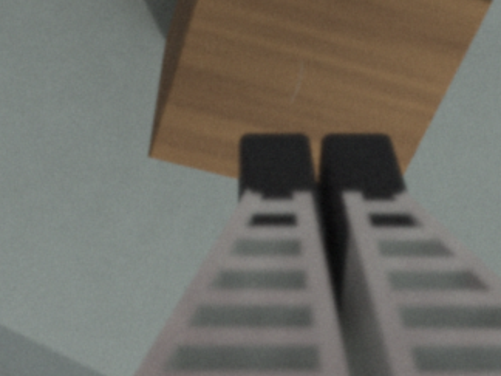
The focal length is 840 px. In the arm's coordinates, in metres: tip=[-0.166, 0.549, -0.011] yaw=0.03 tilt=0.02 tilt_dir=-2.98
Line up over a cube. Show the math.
Cube: pixel (311, 16)
Spot straight below the gripper: (286, 11)
Error right in the picture ≈ 0.004 m
Error up in the picture ≈ -0.001 m
Picture right, in the arm's axes = (cos(yaw), sin(yaw)) = (cos(0.03), sin(0.03)) = (1.000, 0.030)
Picture up, in the arm's axes = (-sin(yaw), cos(yaw)) = (-0.030, 1.000)
Move = error right * picture right + error up * picture up = 0.004 * (1.000, 0.030) + (-0.001) * (-0.030, 1.000) = (0.004, -0.001) m
New position = tip + move = (-0.166, 0.549) + (0.004, -0.001) = (-0.162, 0.548) m
Length of the move = sqrt(0.004^2 + (-0.001)^2) = 0.004 m
Lined up before the move (within 0.02 m)? 0.004 < 0.02, so yes
